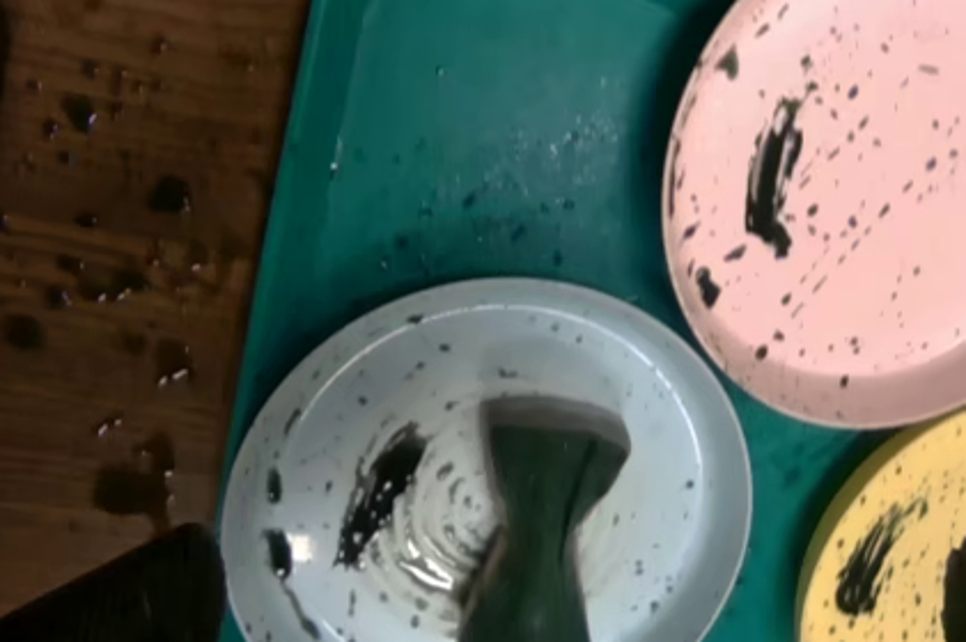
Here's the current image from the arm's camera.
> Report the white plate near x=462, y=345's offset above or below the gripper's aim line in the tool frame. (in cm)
down 5.7
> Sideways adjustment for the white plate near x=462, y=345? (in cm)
left 4.3
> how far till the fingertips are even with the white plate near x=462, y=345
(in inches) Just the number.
6.3
